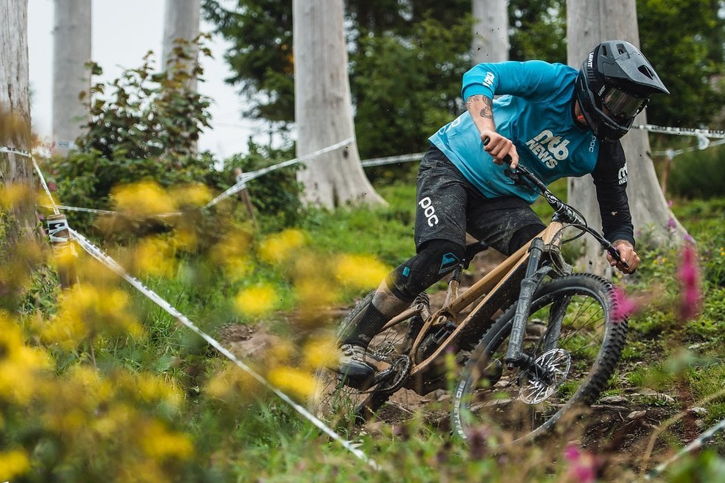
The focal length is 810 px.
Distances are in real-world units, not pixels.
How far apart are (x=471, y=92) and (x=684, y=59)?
13.3 metres

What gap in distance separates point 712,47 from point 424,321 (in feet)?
61.2

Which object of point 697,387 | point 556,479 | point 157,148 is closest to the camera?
point 556,479

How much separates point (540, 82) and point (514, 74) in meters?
0.14

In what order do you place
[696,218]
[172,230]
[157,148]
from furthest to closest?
[696,218] → [157,148] → [172,230]

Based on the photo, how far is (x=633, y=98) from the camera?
375cm

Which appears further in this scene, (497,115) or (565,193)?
(565,193)

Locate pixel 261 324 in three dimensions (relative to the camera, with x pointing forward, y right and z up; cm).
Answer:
(586, -73, -60)

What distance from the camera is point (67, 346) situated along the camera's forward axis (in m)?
3.35

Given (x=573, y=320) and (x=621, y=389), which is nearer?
(x=573, y=320)

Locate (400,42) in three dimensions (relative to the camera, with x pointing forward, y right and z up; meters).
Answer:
(20.63, 0.97, 5.01)

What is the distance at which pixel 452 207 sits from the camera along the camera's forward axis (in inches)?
162

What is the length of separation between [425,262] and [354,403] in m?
0.85

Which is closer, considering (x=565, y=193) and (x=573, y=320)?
(x=573, y=320)

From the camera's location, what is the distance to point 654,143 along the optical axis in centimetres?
1458

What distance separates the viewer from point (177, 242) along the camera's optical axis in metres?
5.98

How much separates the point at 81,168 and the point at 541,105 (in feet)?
16.4

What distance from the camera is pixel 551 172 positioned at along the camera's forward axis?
428cm

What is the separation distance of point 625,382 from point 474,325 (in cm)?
162

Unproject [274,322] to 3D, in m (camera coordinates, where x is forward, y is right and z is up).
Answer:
(2.87, -0.31, -0.29)

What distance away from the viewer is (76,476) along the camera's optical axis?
238 centimetres

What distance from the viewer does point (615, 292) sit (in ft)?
11.5

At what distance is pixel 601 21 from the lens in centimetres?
752
